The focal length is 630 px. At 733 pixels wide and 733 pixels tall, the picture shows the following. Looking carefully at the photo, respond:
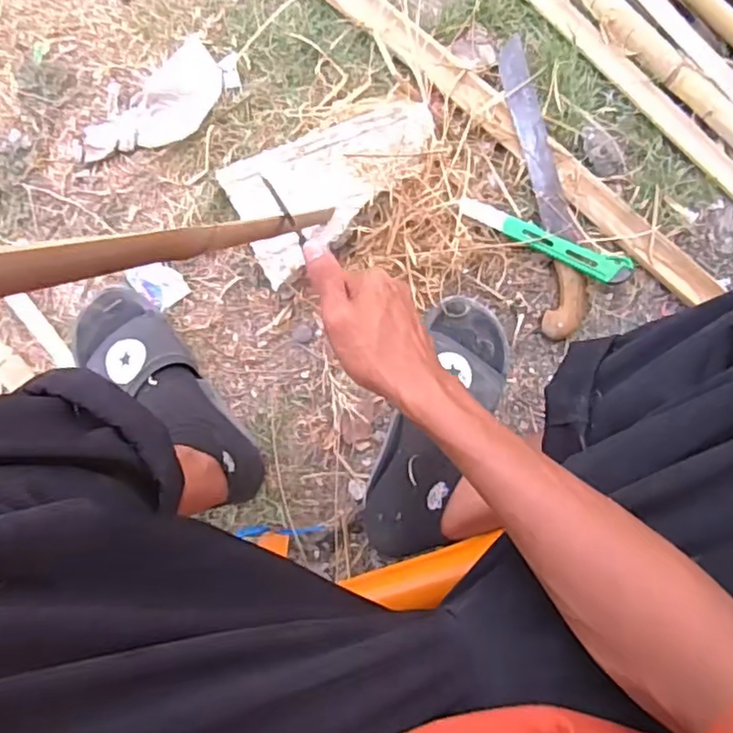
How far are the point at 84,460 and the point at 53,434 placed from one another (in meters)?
0.025

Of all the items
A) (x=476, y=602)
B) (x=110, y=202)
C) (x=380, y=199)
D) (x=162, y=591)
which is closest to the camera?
(x=162, y=591)

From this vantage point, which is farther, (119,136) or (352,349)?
(119,136)

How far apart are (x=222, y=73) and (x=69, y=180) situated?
0.205m

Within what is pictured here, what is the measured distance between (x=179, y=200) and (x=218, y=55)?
0.165 m

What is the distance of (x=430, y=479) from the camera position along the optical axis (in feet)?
1.768

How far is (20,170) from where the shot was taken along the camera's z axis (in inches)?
27.56

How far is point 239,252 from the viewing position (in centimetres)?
69.6

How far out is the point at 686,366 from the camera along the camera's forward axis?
42.6 cm

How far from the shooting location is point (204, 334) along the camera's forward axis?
698 mm

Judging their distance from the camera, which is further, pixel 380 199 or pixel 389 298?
pixel 380 199

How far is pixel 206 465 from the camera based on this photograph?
0.569 m

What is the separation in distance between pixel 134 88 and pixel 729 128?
25.99 inches

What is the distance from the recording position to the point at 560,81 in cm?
65.2

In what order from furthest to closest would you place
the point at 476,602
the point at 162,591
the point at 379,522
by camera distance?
the point at 379,522 → the point at 476,602 → the point at 162,591

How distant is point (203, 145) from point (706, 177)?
55.0 centimetres

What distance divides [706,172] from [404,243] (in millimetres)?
341

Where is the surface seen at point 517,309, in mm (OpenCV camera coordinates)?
(168, -64, 677)

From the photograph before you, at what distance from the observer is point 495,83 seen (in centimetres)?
67.2

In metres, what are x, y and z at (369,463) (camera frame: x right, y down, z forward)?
(0.005, 0.103, 0.688)

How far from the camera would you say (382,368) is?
1.296 feet

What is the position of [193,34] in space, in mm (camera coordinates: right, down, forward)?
(-190, -368, 684)

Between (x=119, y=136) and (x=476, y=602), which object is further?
(x=119, y=136)
